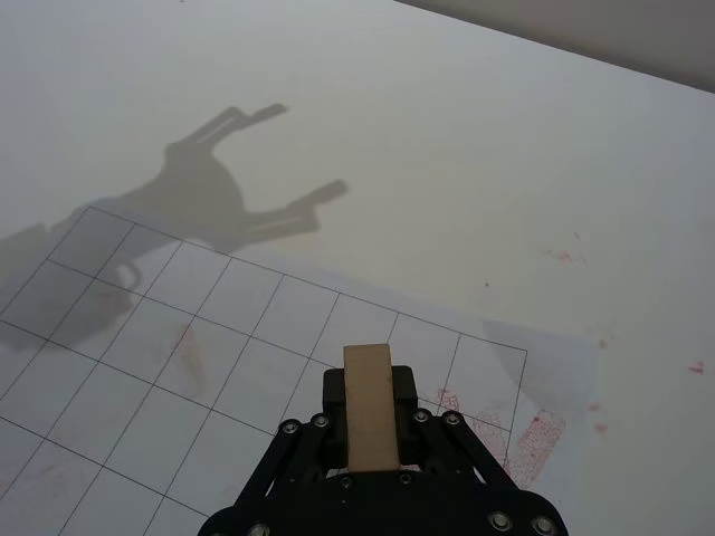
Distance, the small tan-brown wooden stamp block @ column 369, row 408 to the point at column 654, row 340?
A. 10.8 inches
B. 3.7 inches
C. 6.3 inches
C.
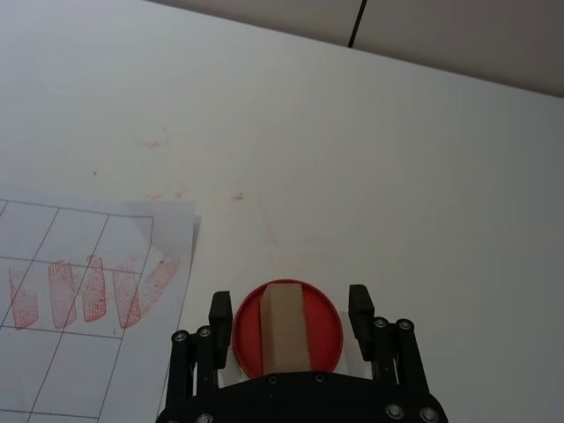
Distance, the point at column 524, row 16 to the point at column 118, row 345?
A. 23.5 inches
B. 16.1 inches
B.
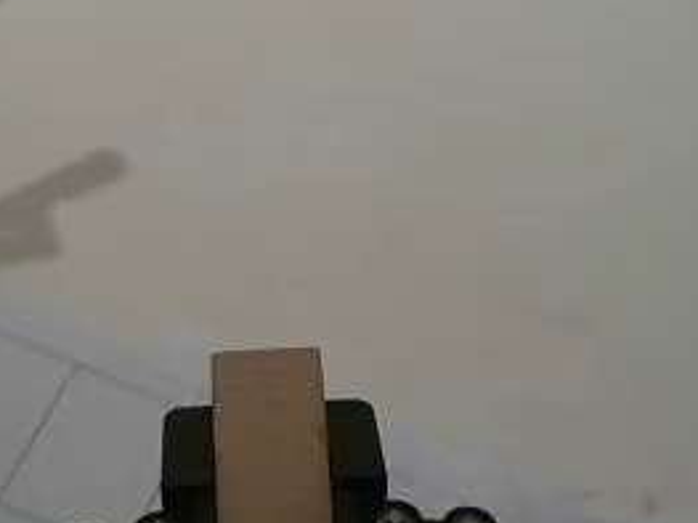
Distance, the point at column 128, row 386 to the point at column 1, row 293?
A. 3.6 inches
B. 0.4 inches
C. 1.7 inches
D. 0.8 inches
C.
